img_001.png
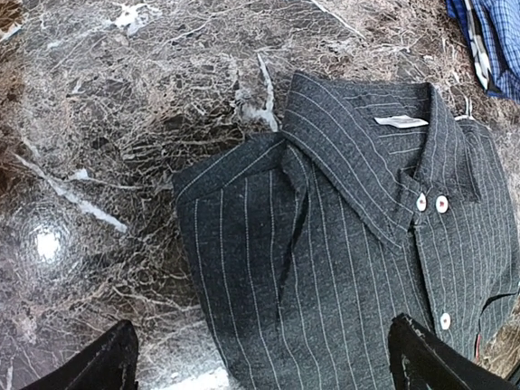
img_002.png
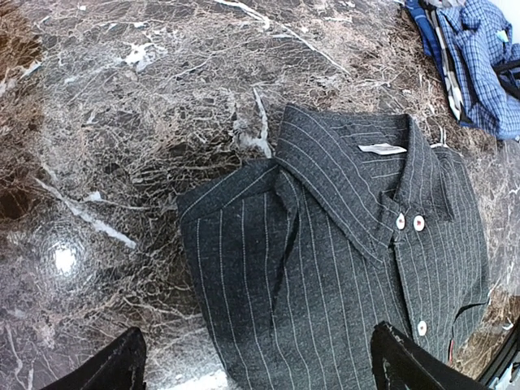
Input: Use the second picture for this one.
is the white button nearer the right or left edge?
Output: Right.
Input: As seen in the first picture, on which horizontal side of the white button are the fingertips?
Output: Left.
